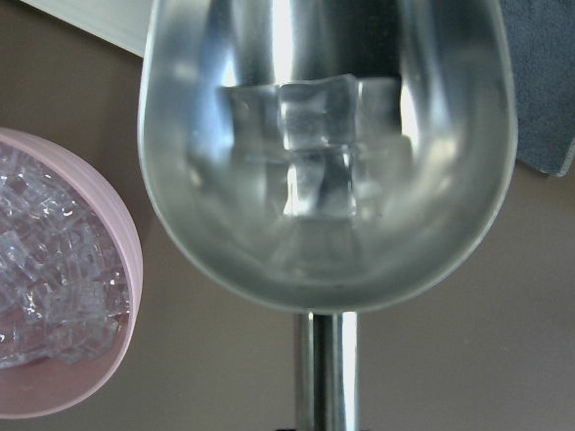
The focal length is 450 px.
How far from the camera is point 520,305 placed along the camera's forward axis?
0.37 metres

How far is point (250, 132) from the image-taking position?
5.40 inches

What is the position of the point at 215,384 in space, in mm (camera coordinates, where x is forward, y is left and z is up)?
(407, 64, -152)

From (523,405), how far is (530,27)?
315mm

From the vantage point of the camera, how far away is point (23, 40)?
31.6 cm

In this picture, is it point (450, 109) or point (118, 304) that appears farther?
point (118, 304)

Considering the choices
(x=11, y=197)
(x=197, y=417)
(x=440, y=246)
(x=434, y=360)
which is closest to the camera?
(x=440, y=246)

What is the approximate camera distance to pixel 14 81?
32.6cm

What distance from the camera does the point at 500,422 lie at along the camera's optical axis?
410 mm

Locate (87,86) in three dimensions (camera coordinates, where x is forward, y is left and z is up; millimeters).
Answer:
(326, 145, 94)

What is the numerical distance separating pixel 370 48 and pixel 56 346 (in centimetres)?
31.2

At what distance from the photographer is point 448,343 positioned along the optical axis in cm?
38.5

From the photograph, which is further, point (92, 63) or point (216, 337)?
point (216, 337)

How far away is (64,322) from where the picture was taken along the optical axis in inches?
12.95

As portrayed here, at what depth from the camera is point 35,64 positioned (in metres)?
0.32

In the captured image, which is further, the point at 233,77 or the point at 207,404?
the point at 207,404

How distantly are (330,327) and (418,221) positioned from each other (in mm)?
42

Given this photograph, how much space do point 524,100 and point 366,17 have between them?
21.7 cm

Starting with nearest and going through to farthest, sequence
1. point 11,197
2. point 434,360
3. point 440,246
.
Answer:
point 440,246 < point 11,197 < point 434,360

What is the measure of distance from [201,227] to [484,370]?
35.6 cm

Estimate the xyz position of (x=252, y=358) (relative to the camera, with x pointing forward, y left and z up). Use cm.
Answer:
(39.7, 3.0, -12.5)

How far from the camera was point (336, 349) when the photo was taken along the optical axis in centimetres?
10.6
